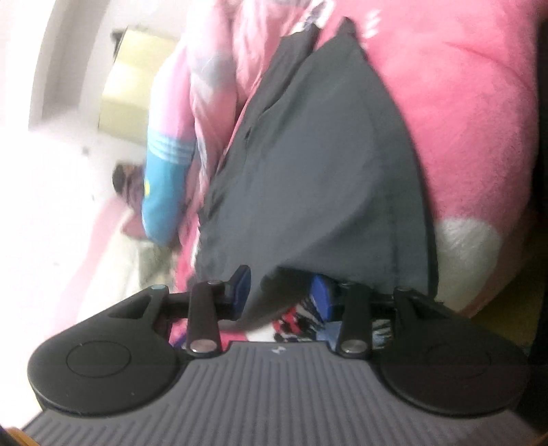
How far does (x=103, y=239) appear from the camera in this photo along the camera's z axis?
1148 millimetres

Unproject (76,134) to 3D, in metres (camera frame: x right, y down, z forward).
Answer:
(-1.770, -0.693, 1.638)

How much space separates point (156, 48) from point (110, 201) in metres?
1.295

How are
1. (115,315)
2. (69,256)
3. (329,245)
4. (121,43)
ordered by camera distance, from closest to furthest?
(115,315) → (329,245) → (69,256) → (121,43)

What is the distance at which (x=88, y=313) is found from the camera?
0.845 meters

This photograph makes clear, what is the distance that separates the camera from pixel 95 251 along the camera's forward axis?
1.079 metres

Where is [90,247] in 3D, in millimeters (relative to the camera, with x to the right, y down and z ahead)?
(-998, 178, 1081)

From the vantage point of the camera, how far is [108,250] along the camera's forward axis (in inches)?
43.80

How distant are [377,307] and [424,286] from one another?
34 mm

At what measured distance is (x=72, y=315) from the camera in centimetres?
80.1

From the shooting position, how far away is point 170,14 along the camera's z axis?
157.6 cm

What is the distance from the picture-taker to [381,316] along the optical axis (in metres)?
0.080

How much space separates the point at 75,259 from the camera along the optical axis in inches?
39.21

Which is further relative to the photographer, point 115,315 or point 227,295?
point 227,295

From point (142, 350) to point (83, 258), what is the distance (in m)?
1.385

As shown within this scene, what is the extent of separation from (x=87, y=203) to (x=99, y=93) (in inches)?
71.31

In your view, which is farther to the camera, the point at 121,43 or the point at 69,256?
the point at 121,43
